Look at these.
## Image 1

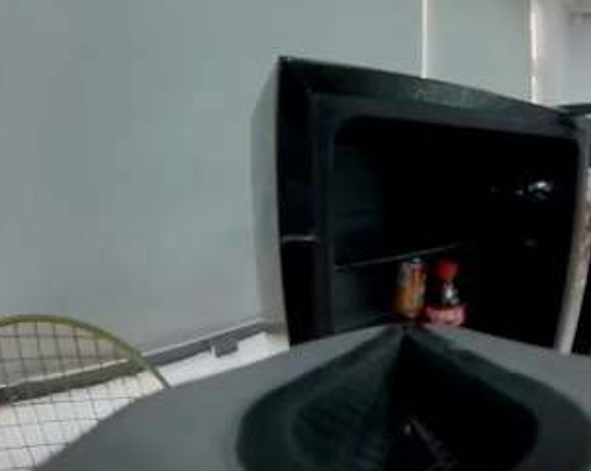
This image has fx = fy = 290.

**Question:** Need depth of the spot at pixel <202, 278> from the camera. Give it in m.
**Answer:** 0.792 m

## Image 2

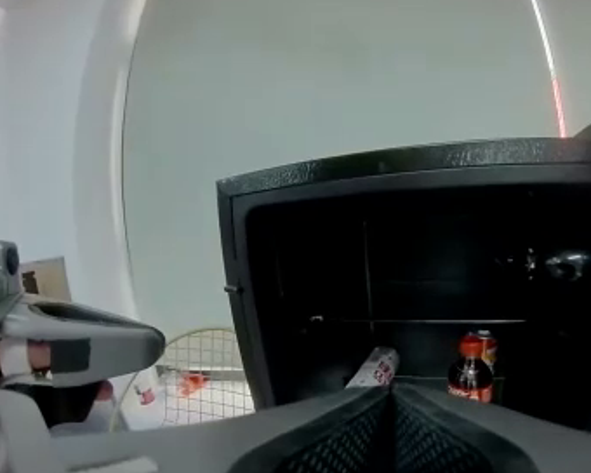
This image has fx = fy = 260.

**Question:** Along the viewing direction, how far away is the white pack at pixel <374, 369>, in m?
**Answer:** 0.422 m

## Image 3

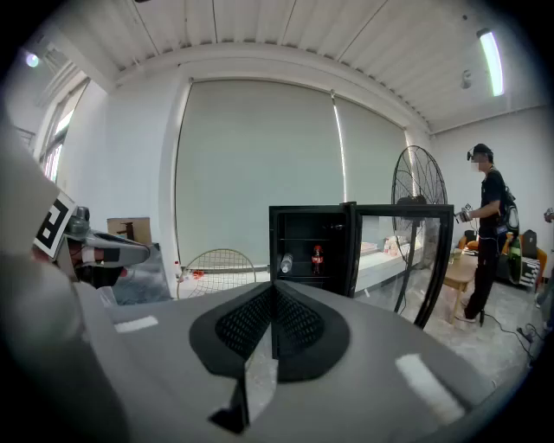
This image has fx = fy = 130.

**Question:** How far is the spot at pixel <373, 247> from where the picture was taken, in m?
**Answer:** 0.459 m

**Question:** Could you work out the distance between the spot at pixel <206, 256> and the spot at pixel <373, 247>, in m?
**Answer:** 1.257 m

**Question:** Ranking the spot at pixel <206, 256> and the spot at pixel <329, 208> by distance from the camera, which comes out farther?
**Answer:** The spot at pixel <206, 256>

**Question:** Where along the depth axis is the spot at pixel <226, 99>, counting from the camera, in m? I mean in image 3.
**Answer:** 1.065 m

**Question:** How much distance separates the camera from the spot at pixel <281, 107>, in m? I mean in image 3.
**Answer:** 1.160 m

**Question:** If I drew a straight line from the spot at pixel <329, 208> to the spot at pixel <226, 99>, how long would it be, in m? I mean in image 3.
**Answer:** 1.513 m

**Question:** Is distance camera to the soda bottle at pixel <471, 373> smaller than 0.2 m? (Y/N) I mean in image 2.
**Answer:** N

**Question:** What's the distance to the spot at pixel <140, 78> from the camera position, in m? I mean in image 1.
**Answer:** 0.604 m

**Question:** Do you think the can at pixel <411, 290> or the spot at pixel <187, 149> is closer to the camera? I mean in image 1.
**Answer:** The can at pixel <411, 290>

